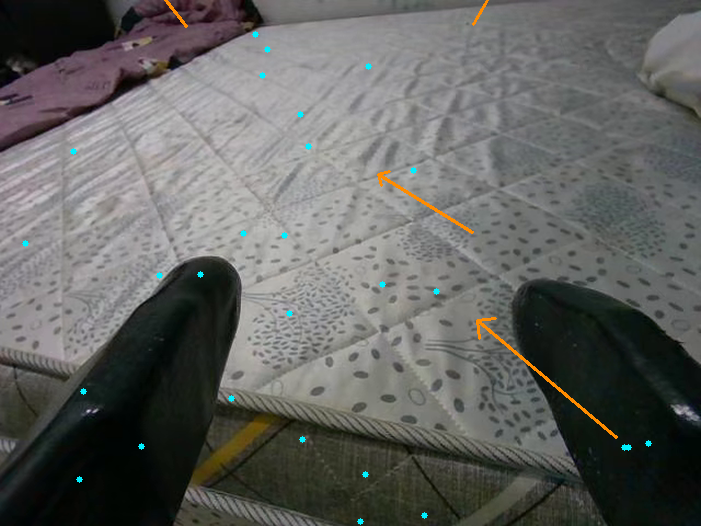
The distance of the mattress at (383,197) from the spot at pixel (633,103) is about 368 mm.
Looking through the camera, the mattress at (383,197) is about 427 mm away.
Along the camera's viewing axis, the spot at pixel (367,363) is 269 mm out.
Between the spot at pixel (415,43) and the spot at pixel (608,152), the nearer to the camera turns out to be the spot at pixel (608,152).
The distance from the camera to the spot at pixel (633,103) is 548 mm.
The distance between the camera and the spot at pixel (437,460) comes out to 226 mm.
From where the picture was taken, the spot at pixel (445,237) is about 363 mm away.
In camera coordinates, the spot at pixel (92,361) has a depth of 64 mm.
